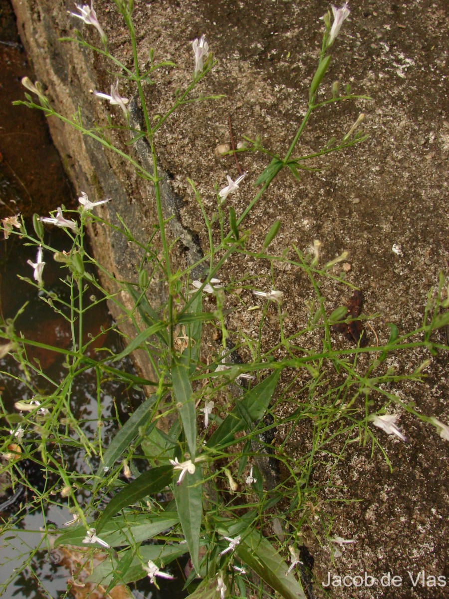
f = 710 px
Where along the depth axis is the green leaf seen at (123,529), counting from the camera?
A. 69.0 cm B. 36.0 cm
B
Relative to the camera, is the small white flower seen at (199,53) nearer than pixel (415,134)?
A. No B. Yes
B
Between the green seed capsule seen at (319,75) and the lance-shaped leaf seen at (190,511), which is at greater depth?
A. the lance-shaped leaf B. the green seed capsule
A
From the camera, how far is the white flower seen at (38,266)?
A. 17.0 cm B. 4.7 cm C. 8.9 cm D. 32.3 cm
D
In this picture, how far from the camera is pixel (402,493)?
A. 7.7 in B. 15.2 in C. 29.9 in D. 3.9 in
B
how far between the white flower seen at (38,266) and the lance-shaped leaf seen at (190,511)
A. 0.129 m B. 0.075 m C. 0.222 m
A
